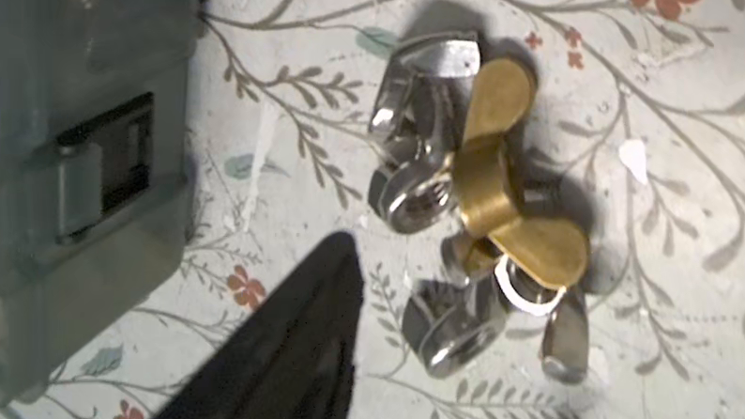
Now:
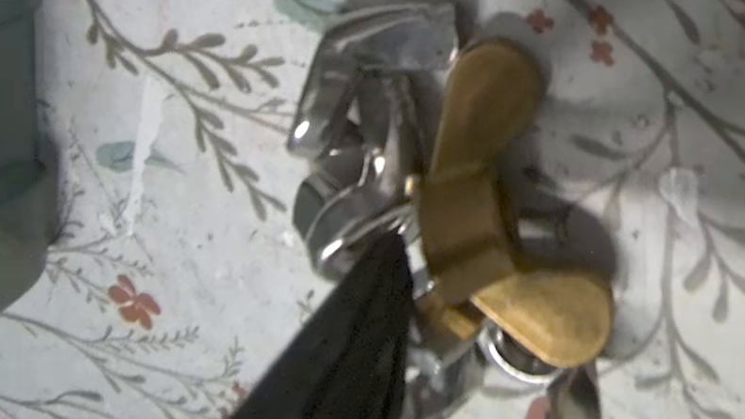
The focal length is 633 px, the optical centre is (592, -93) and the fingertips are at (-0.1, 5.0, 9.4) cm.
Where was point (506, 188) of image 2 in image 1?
[515, 164]
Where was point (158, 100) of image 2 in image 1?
[272, 119]
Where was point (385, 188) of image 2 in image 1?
[432, 160]
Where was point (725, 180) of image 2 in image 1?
[663, 146]
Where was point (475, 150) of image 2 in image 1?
[492, 132]
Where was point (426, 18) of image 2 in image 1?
[458, 40]
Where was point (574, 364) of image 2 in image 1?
[565, 289]
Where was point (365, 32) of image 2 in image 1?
[419, 51]
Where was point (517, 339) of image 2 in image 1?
[522, 269]
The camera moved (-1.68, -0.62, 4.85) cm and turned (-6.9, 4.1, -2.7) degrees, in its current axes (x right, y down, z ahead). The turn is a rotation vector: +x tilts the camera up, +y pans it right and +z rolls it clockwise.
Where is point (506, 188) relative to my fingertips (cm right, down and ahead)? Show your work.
Same point in image 1: (515, 164)
Lens distortion: small
Corrected for the turn = (515, 164) rotated by (6.9, -4.1, 2.7) degrees = (463, 77)
Parallax in y = 77 - 188 = -111 px
Pixels from centre = 77 - (-93) = 170 px
Depth = (focal length * move down - pixels from centre * move ahead) / parallax = (633 * (-0.62) - 170 * 4.85) / (-111) = (-392.46 - 824.5) / (-111) = -1216.96 / (-111) = 11.0 cm
Right of the camera ~ -1.5 cm
Down from the camera ~ 4.6 cm
Offset = (right, down, depth) - fingertips = (-1.5, 4.6, 11.0) - (-0.1, 5.0, 9.4) = (-1.4, -0.4, 1.6) cm
Between the fingers? no
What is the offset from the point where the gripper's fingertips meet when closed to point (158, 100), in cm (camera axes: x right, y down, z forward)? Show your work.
Same point in image 1: (272, 119)
Lens distortion: small
Corrected for the turn = (272, 119) rotated by (6.9, -4.1, 2.7) degrees = (216, 27)
Parallax in y = 27 - 100 = -73 px
Pixels from centre = 27 - (-93) = 120 px
Depth = (focal length * move down - pixels from centre * move ahead) / parallax = (633 * (-0.62) - 120 * 4.85) / (-73) = (-392.46 - 582) / (-73) = -974.46 / (-73) = 13.3 cm
Right of the camera ~ -9.1 cm
Down from the camera ~ 3.8 cm
Offset = (right, down, depth) - fingertips = (-9.1, 3.8, 13.3) - (-0.1, 5.0, 9.4) = (-9.0, -1.2, 3.9) cm
Between the fingers? no
